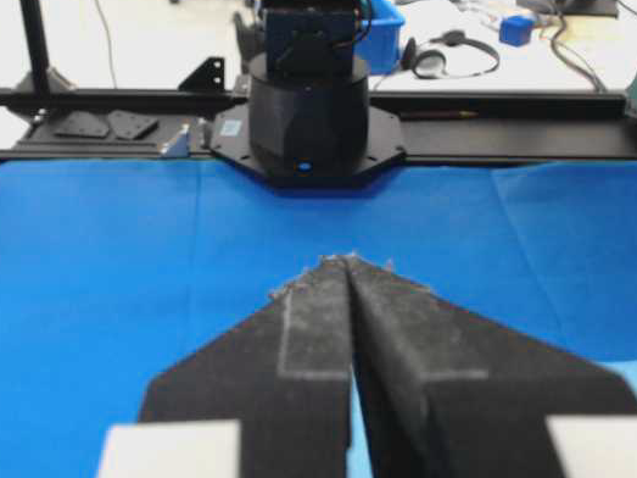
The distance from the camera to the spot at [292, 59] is 790 millimetres.
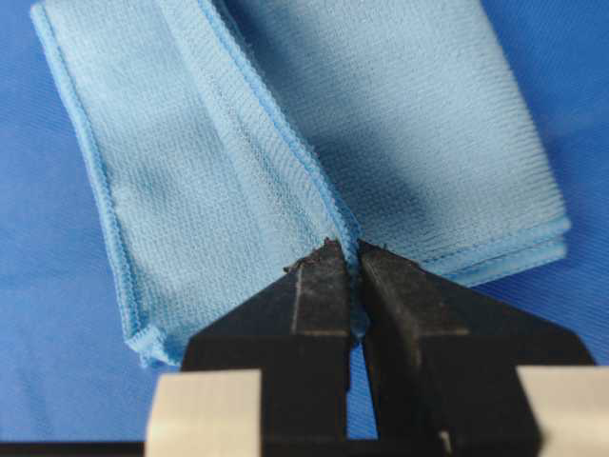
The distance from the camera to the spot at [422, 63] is 191 millimetres.
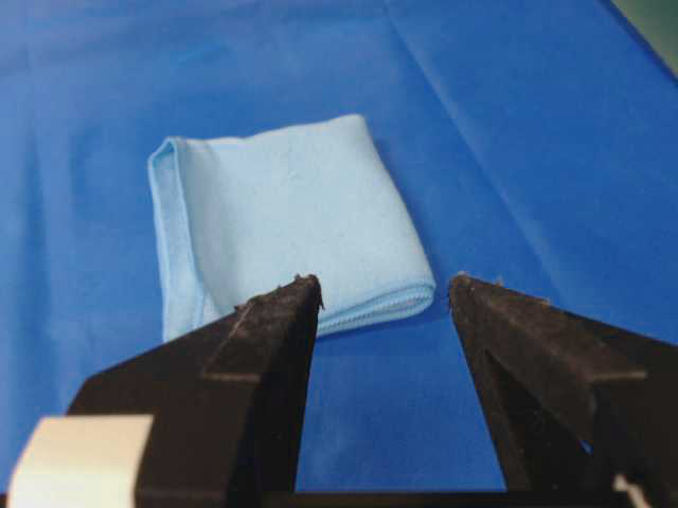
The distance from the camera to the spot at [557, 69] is 514 millimetres.
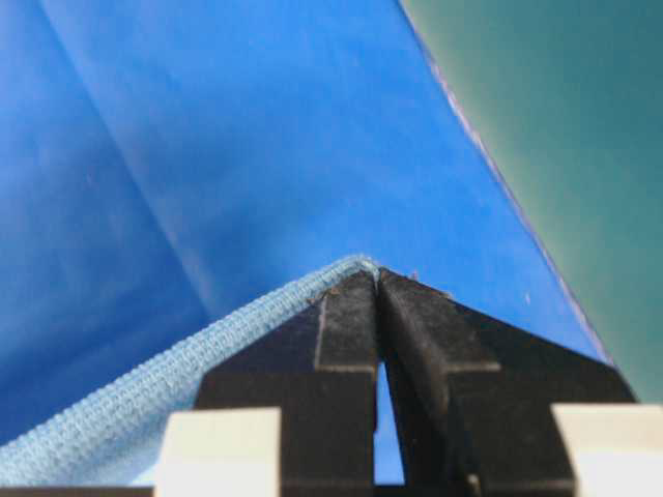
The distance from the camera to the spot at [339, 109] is 347 millimetres.
